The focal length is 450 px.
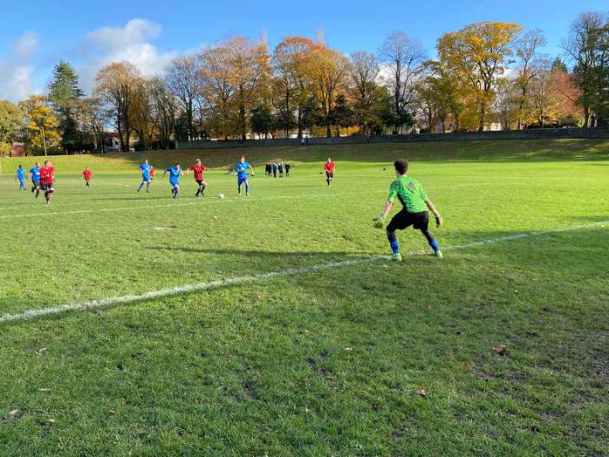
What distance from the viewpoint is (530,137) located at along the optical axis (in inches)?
2327

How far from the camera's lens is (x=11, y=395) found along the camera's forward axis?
3.50 metres

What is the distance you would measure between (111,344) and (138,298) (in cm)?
142

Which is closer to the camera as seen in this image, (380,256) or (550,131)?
(380,256)

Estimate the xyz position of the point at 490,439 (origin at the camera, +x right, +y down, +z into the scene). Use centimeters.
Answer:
(124, 141, 304)

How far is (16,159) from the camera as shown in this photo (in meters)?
69.2

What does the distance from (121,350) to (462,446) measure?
10.2 feet

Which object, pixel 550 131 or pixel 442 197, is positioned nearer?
pixel 442 197

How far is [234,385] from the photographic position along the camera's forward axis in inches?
145

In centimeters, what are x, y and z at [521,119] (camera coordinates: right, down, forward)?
(2892, -1450, 6106)

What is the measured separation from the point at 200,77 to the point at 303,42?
60.0 ft

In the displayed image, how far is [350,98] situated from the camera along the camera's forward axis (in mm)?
75044

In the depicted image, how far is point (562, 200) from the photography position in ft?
51.6

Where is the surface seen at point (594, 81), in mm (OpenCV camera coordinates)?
(35364, -17931, 55960)

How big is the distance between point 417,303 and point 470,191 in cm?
1495

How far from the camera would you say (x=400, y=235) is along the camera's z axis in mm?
10057

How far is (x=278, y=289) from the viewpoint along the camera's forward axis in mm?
6296

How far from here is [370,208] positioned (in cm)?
1453

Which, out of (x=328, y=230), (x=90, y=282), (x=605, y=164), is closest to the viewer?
(x=90, y=282)

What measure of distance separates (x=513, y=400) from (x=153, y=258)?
20.3ft

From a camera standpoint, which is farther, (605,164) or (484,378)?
(605,164)

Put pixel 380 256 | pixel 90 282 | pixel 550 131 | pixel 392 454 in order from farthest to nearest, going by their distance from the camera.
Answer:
1. pixel 550 131
2. pixel 380 256
3. pixel 90 282
4. pixel 392 454

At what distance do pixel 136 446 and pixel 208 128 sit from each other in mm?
80155
